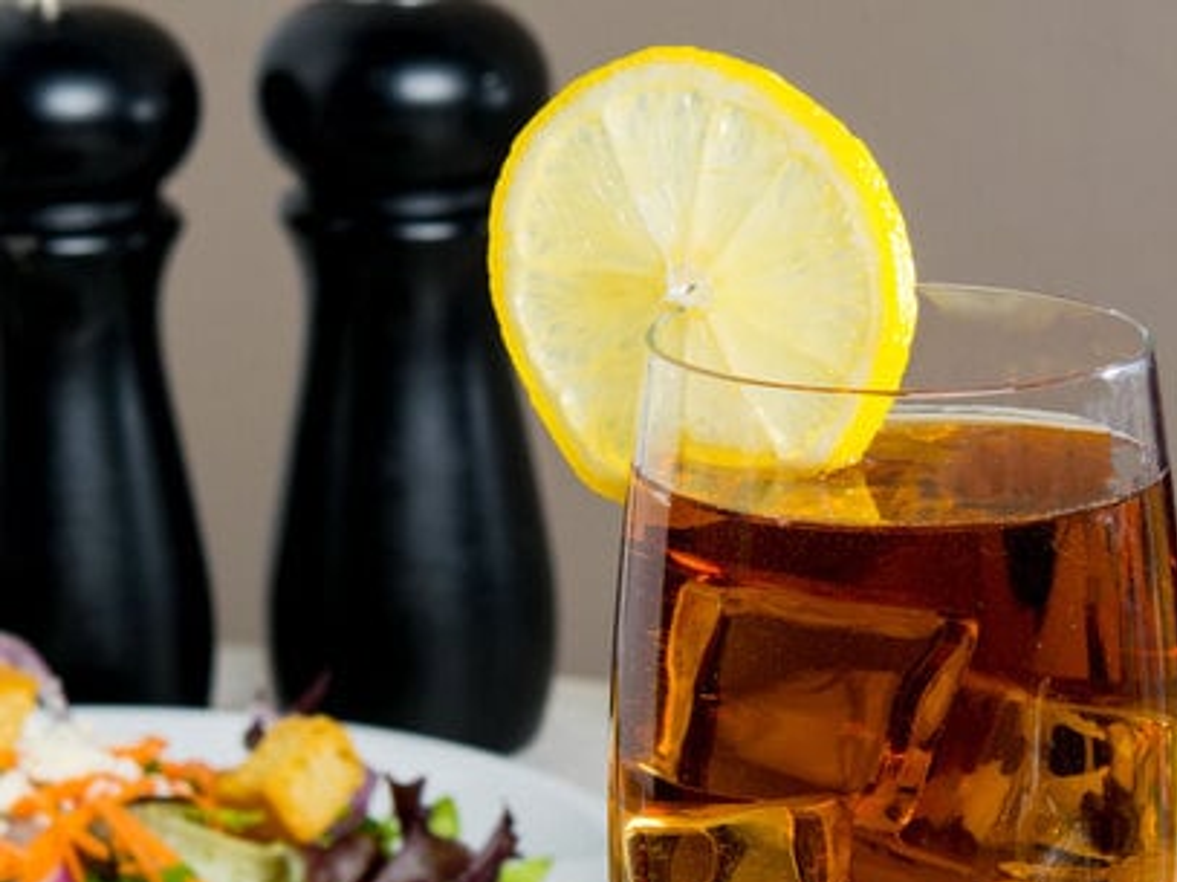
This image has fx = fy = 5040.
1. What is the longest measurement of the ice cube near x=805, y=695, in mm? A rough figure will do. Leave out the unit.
35
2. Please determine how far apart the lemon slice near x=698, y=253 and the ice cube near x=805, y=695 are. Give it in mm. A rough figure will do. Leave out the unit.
64
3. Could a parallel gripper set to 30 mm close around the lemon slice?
No
